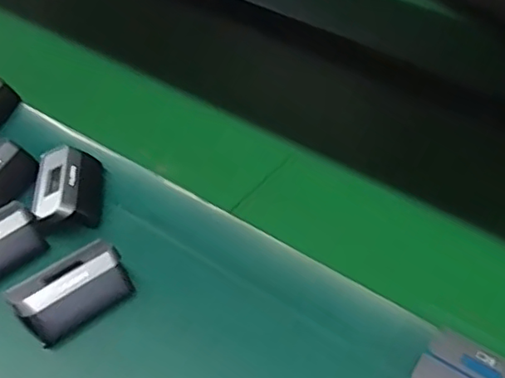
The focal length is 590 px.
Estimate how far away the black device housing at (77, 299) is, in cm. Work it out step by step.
Edge pixels: (22, 322), (121, 262)
Real size ≈ 7.9 cm
Apparent size = √((121 - 22)² + (322 - 262)²) = 116 px
Distance from the camera = focal length · real size / apparent size = 590 · 7.9 / 116 = 40.2 cm
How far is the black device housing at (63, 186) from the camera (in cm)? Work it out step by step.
Edge pixels: (64, 145), (64, 221)
Real size ≈ 6.0 cm
Apparent size = 221 - 145 = 76 px
Distance from the camera = focal length · real size / apparent size = 590 · 6.0 / 76 = 46.6 cm
